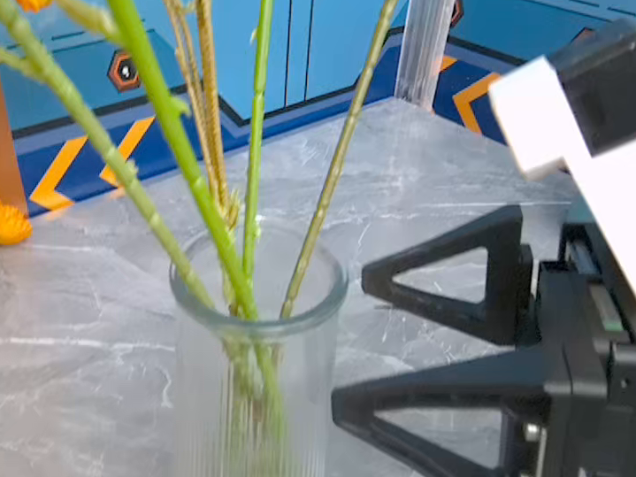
pixel (23,452) depth estimate - 0.37 m
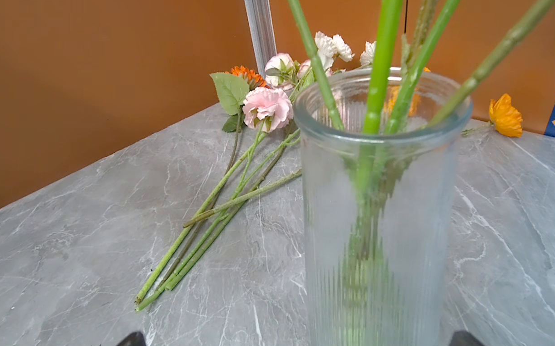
pixel (549,101) depth estimate - 0.41 m
